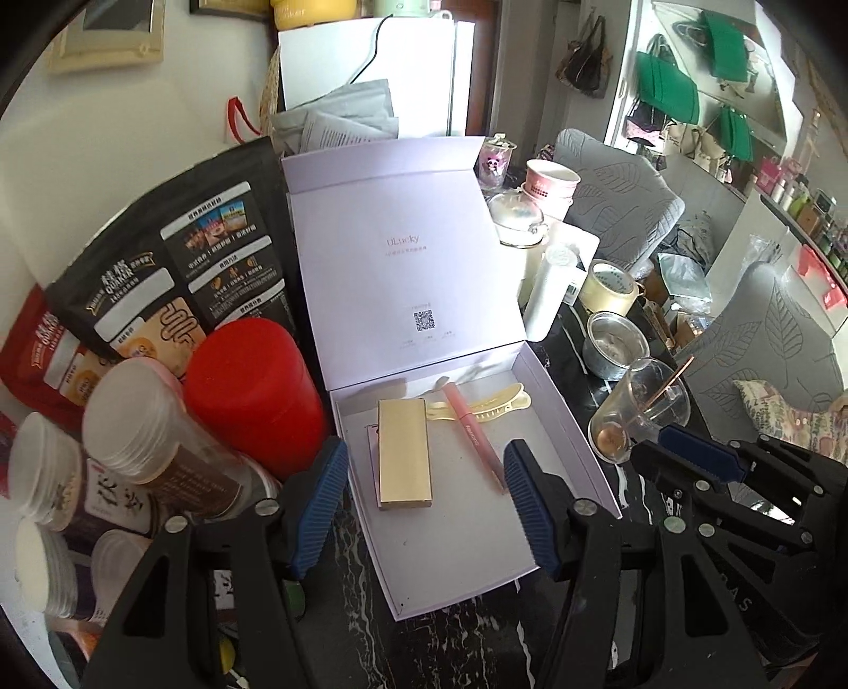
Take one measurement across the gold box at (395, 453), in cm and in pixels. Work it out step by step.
Real size ≈ 4.4 cm
Opposite edges: (378, 454), (428, 452)
Size in the image = √((428 - 378)² + (454 - 452)²) = 50 px
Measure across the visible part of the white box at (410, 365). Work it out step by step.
Real size ≈ 22.2 cm
Opposite edges: (330, 395), (522, 324)
Size in the image = √((522 - 330)² + (395 - 324)²) = 205 px
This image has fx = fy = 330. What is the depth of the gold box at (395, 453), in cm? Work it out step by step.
Distance = focal length × real size / size in the image = 330 × 4.4 / 50 = 29.0 cm
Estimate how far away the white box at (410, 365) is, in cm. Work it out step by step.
Distance = focal length × real size / size in the image = 330 × 22.2 / 205 = 35.7 cm
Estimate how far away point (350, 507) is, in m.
0.299
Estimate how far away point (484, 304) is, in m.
0.347
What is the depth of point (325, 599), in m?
0.237
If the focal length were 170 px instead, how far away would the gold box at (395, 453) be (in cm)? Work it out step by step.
Distance = focal length × real size / size in the image = 170 × 4.4 / 50 = 15.0 cm
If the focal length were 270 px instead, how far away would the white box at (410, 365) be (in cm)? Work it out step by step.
Distance = focal length × real size / size in the image = 270 × 22.2 / 205 = 29.2 cm
